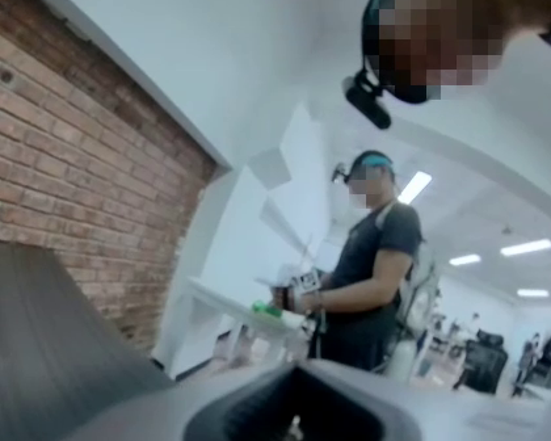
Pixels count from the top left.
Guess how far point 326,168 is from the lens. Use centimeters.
334.4 cm
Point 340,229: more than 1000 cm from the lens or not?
no
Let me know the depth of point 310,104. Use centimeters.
134.9 cm
